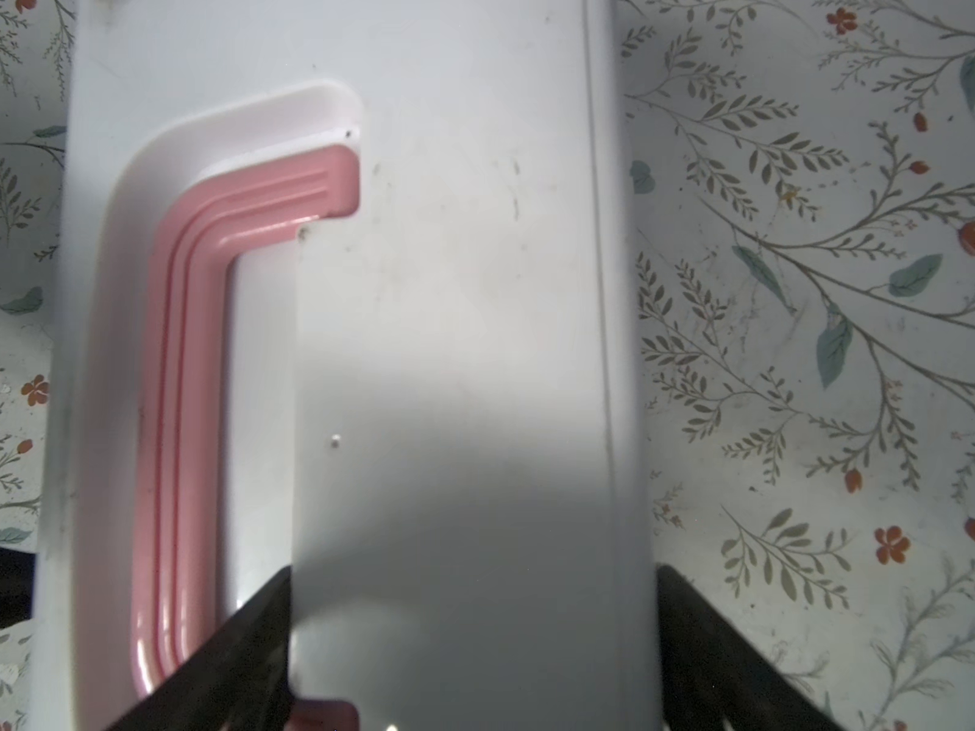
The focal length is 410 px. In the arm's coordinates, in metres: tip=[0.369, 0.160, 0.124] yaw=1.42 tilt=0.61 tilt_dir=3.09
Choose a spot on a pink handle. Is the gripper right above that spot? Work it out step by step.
Pink handle: at (240, 211)
Spot straight below the gripper: (473, 591)
Gap right in the picture: about -0.055 m
Gap up in the picture: about 0.083 m
Picture right, in the arm's axes = (cos(yaw), sin(yaw)) = (cos(1.42), sin(1.42)) = (0.150, 0.989)
Picture up, in the arm's axes = (-sin(yaw), cos(yaw)) = (-0.989, 0.150)
Move = gap right * picture right + gap up * picture up = -0.055 * (0.150, 0.989) + 0.083 * (-0.989, 0.150) = (-0.090, -0.042) m
Goal = tip + move = (0.369, 0.160) + (-0.090, -0.042) = (0.279, 0.118) m
Length of the move = sqrt((-0.090)^2 + (-0.042)^2) = 0.099 m
Lined up (within 0.02 m)? 0.099 >= 0.02, so no
